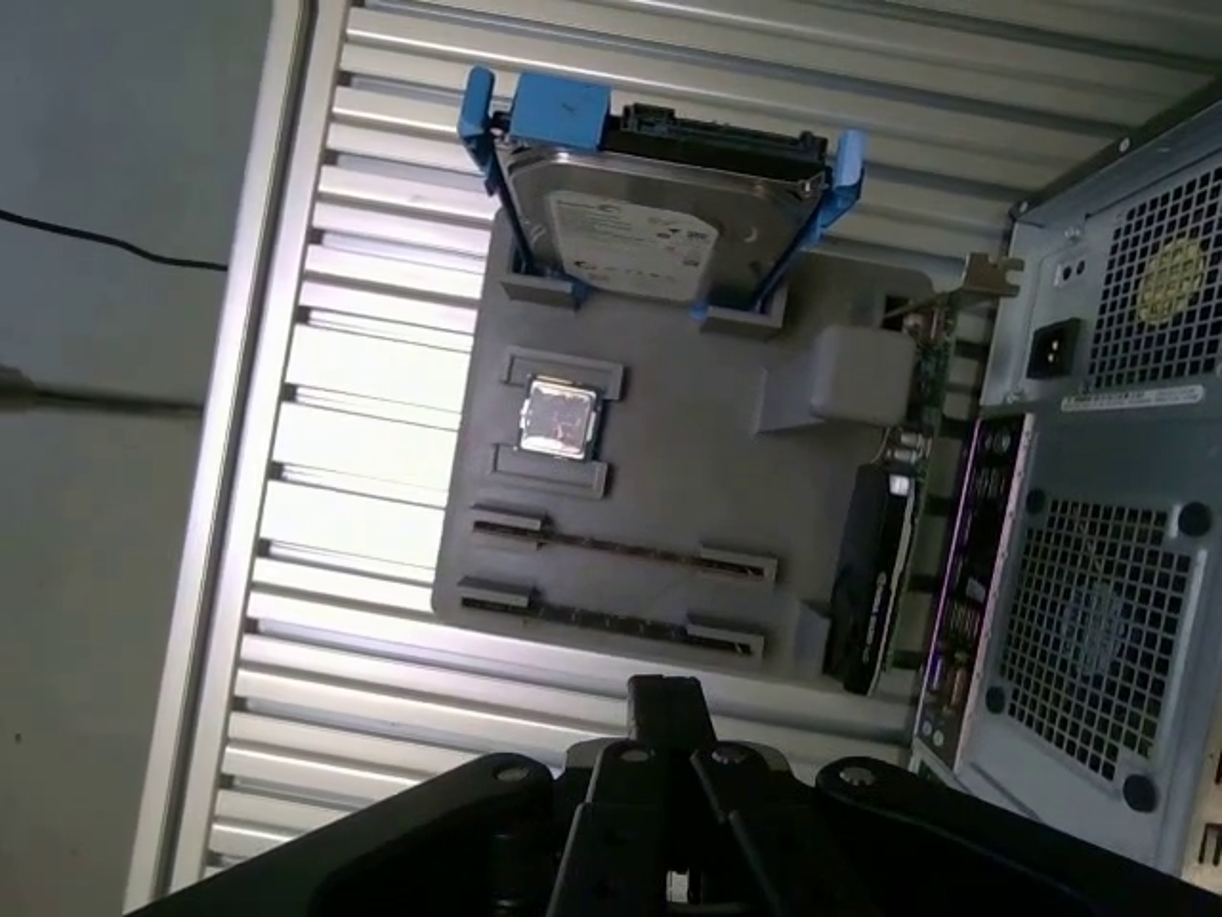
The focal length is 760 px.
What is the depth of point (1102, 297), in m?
0.307
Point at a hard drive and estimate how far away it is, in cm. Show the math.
Position in the image: (642, 201)
Edges: (479, 166), (823, 230)
Size in the image = √((823 − 479)² + (230 − 166)²) = 350 px
Real size ≈ 11.2 cm
Distance = focal length × real size ÷ size in the image = 760 × 11.2 ÷ 350 = 24.3 cm
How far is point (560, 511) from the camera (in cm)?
36.6
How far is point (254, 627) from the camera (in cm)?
37.8
